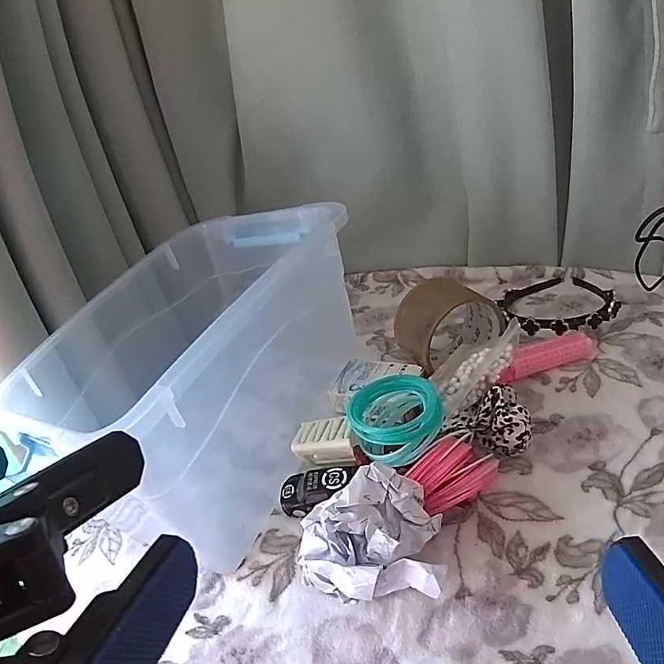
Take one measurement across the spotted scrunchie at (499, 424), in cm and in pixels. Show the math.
True size ≈ 4.8 cm
Edges: (473, 405), (513, 457)
Size in the image = √((513 - 473)² + (457 - 405)²) = 66 px
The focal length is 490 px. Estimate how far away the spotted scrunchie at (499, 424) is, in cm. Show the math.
Distance from the camera = focal length · true size / size in the image = 490 · 4.8 / 66 = 35.6 cm
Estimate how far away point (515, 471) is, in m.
0.357
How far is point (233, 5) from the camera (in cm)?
37.4
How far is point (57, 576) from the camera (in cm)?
7.7
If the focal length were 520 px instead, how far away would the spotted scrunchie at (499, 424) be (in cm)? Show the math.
Distance from the camera = focal length · true size / size in the image = 520 · 4.8 / 66 = 37.8 cm
